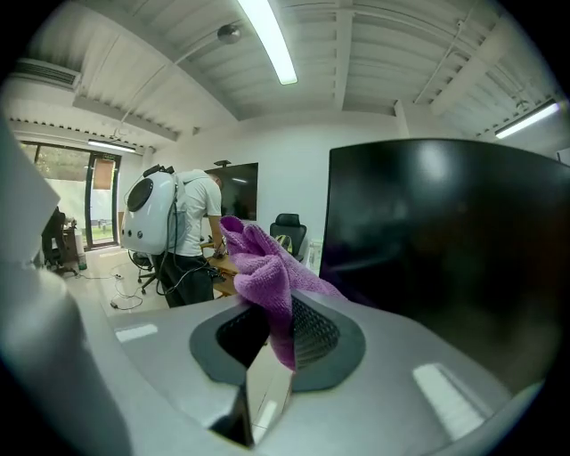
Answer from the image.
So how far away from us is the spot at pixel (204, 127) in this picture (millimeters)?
The spot at pixel (204, 127) sits about 1896 mm away.
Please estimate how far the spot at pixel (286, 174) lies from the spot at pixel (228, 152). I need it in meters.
Somewhere around 1.004 m.
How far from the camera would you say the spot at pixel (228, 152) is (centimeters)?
It's roughly 181.3 cm from the lens.
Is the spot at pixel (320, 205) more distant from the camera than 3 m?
no
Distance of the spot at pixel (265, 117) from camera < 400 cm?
yes
